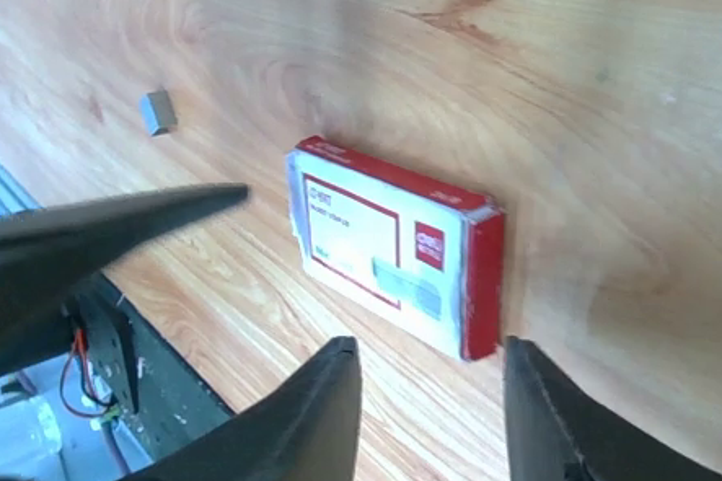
the red-and-white box near (400, 247) left/right from fingers	0.2 cm to the left
